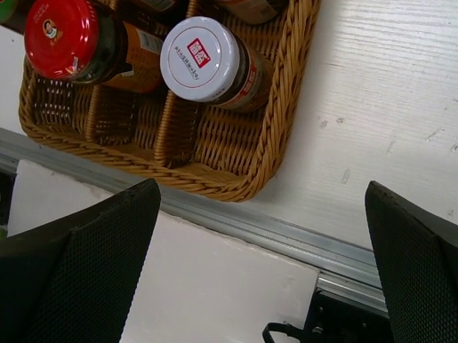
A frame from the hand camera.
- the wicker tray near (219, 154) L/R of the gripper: left
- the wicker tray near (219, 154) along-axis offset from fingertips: 13.6cm
